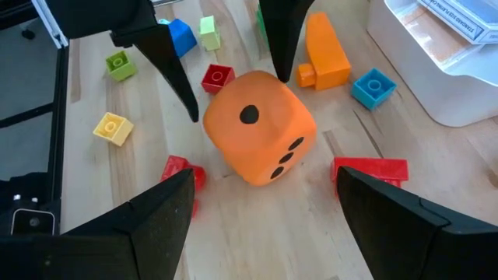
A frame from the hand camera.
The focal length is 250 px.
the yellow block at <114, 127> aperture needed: 3.7 centimeters.
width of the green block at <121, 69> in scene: 3.6 centimeters.
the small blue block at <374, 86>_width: 3.8 centimeters.
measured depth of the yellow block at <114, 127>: 30.8 centimeters.
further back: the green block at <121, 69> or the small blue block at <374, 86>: The green block.
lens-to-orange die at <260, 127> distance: 20.7 centimeters.
